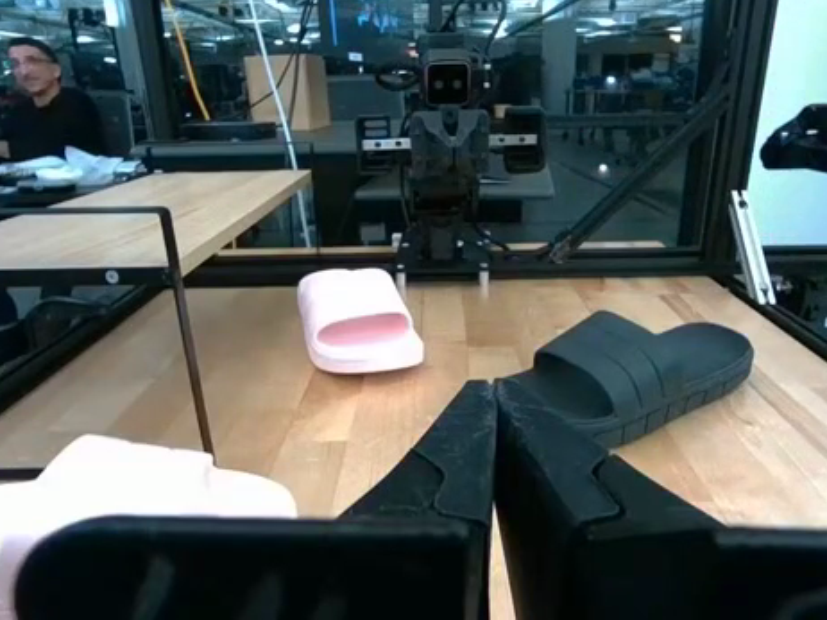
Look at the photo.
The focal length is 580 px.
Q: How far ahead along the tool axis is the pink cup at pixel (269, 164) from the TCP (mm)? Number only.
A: Not in frame
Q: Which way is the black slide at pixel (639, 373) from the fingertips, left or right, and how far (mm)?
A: right 131
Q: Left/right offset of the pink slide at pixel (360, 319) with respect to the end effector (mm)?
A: left 83
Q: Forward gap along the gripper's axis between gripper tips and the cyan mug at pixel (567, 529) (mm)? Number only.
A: Not visible
